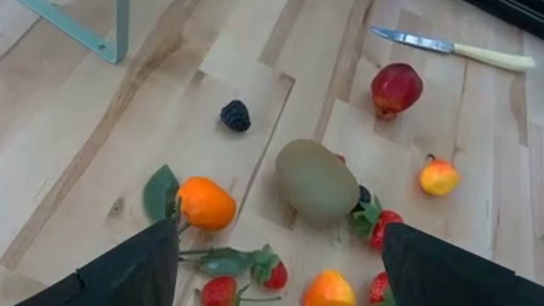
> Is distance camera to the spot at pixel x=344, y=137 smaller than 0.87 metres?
Yes
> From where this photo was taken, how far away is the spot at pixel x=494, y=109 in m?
Approximately 0.497 metres
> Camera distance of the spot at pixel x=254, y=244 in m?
Approximately 0.318 metres
